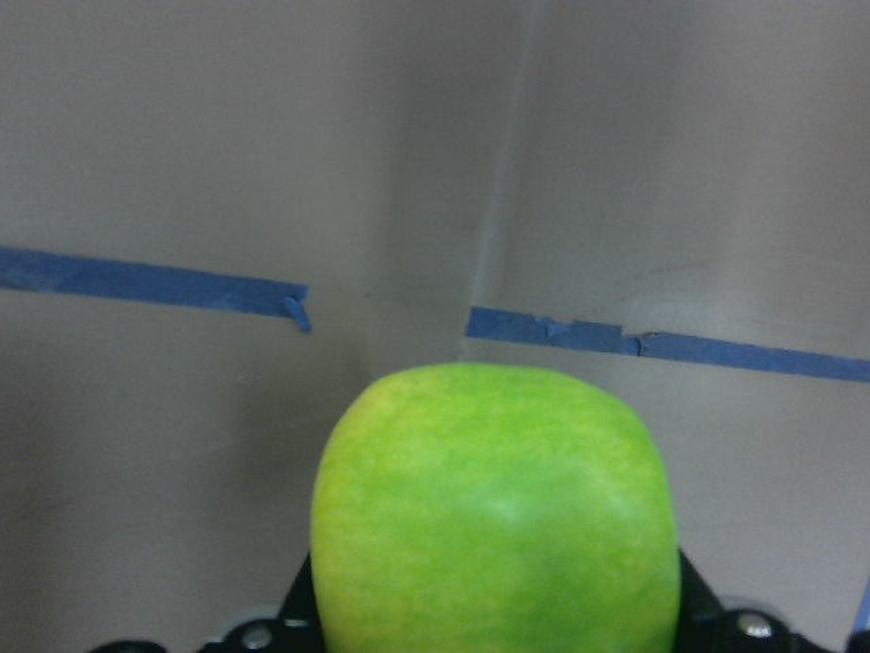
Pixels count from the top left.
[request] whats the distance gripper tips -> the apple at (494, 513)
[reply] Approximately 3.9 cm.
